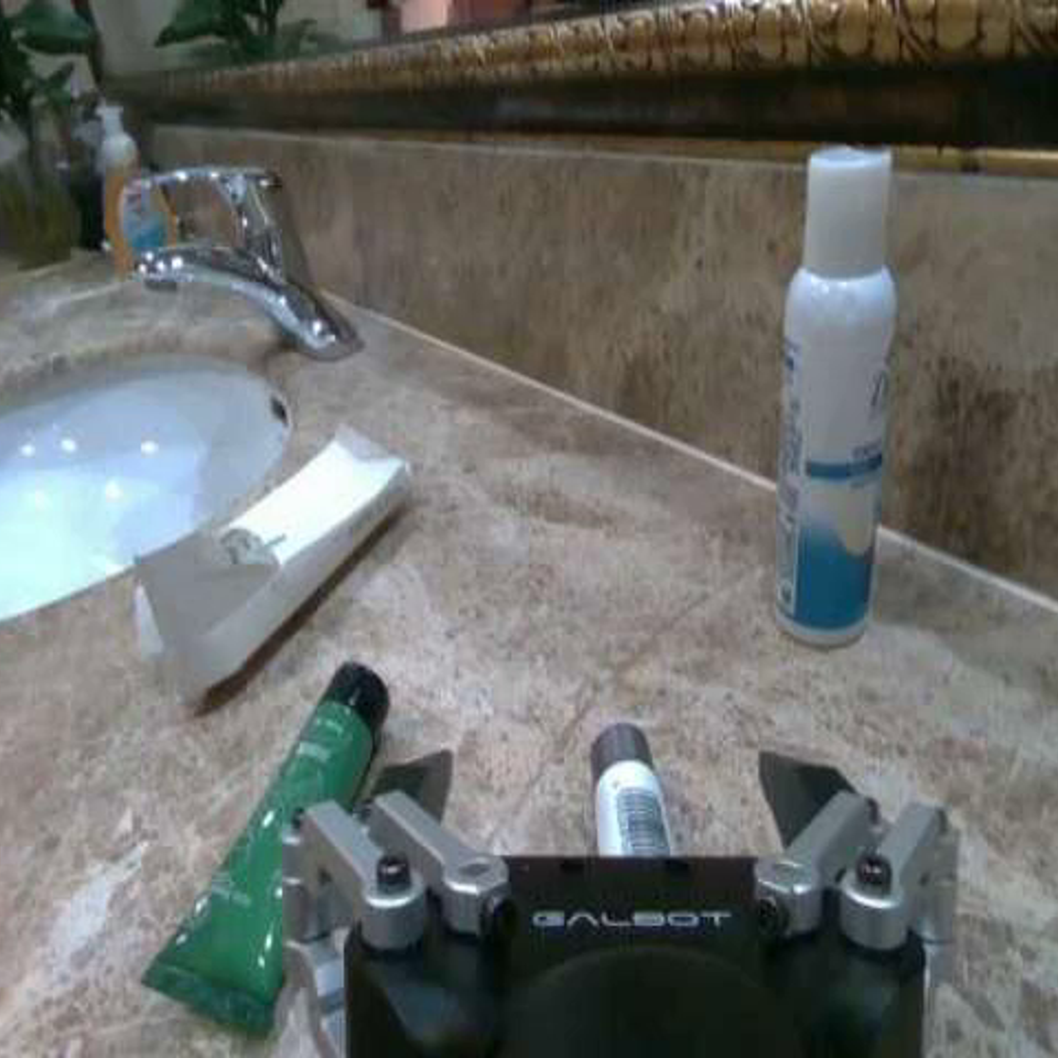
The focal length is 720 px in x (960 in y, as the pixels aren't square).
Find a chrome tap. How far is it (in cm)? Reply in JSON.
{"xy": [254, 258], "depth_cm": 62.4}
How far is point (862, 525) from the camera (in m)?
0.272
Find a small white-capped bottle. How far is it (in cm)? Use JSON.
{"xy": [832, 397], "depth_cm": 25.5}
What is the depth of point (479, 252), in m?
0.542
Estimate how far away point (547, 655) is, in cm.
30.9
